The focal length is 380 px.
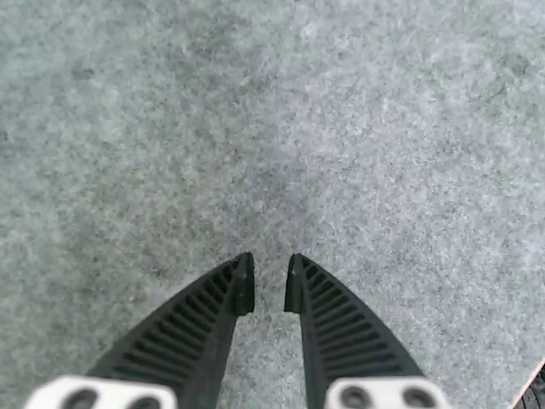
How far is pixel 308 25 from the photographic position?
0.168 meters

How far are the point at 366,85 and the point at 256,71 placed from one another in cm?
4.9

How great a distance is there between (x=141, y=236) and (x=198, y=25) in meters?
0.088

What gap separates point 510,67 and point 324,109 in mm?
102

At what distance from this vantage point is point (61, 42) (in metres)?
0.143

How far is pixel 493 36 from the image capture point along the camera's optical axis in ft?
0.626

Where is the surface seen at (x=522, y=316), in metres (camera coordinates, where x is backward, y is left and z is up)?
(-0.172, -0.108, -0.050)

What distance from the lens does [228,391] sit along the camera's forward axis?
0.455 ft

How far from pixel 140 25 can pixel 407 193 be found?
0.129 meters

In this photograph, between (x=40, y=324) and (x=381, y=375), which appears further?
(x=40, y=324)

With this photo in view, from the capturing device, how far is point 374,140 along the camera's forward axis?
0.168m

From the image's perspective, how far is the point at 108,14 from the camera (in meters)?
0.148

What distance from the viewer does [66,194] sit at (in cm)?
13.6

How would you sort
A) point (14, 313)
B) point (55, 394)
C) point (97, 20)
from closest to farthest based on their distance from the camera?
1. point (55, 394)
2. point (14, 313)
3. point (97, 20)

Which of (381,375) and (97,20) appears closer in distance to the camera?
(381,375)

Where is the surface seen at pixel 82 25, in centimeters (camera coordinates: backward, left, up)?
(-14.5, 7.5, 6.8)

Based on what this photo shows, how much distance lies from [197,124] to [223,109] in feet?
0.040

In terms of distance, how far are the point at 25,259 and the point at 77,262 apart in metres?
0.016

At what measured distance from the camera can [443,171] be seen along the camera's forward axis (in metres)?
0.173

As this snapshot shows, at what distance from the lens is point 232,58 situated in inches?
6.20

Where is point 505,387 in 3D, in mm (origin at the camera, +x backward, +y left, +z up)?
(-165, -97, -78)

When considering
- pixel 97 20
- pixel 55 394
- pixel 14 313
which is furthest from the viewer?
pixel 97 20
